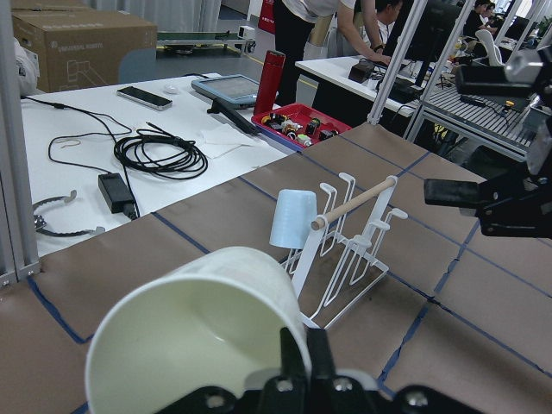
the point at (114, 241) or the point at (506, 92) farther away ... The point at (114, 241).
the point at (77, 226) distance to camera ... 762 mm.
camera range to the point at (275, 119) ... 1347 mm.
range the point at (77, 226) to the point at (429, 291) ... 677 mm.
